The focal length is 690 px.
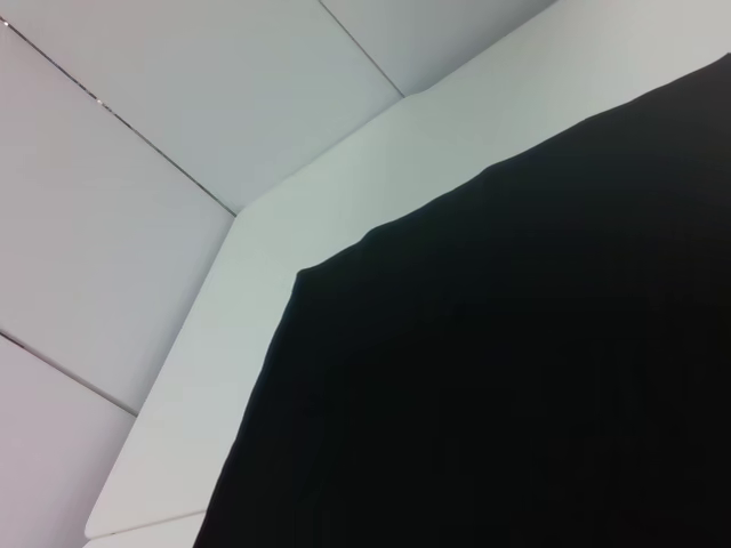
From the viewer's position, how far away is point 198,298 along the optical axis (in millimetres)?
1083

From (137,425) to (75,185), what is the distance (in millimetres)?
363

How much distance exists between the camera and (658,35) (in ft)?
2.054

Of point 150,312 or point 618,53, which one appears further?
point 150,312

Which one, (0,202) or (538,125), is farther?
(0,202)

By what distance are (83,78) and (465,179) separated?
68.0cm

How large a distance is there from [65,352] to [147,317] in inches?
5.29

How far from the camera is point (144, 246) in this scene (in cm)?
106.1

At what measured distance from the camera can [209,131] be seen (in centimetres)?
110.2

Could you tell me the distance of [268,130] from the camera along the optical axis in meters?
1.081

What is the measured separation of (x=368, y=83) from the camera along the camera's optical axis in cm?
98.7

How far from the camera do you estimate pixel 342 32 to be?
0.942 m

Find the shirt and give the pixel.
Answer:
[513,377]

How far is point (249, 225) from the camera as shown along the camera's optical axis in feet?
3.706

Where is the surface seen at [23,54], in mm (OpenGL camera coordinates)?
(-516, 328, -1031)

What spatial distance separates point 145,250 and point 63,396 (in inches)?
10.26

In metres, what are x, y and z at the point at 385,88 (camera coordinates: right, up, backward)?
(0.018, 0.267, -0.989)

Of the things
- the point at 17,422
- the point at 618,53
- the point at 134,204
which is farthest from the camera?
the point at 134,204
